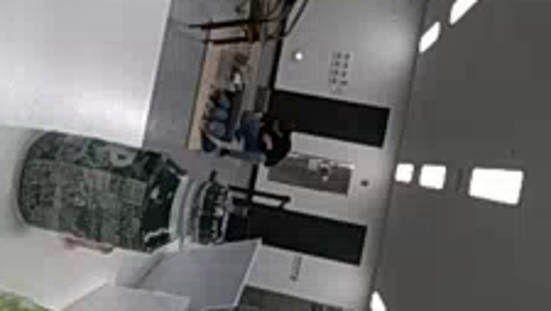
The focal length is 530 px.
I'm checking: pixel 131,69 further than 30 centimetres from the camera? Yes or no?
yes
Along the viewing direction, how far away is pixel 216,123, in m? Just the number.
5.036
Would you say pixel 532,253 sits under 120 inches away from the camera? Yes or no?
no
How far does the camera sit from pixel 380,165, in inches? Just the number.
342.3
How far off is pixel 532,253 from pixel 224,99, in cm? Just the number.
283.4
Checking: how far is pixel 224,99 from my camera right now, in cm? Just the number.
507.0
